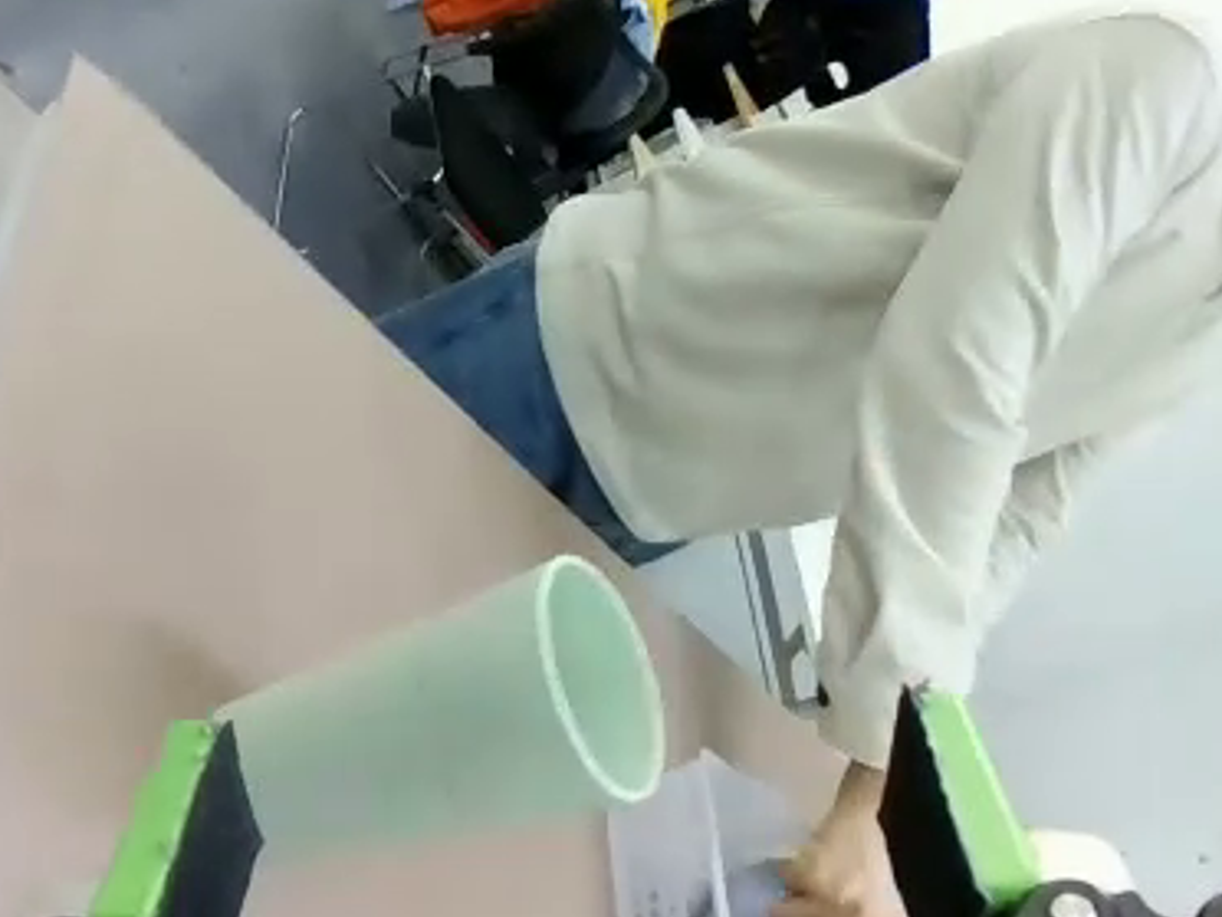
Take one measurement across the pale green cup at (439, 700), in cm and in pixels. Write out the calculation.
Actual span: about 7.5 cm
Opposite edges: (414, 626), (483, 828)
Apparent span = sqrt((483 - 414)^2 + (828 - 626)^2) = 213 px
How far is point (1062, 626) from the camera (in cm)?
360.0
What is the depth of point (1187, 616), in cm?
340.9
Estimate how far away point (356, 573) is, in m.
0.59
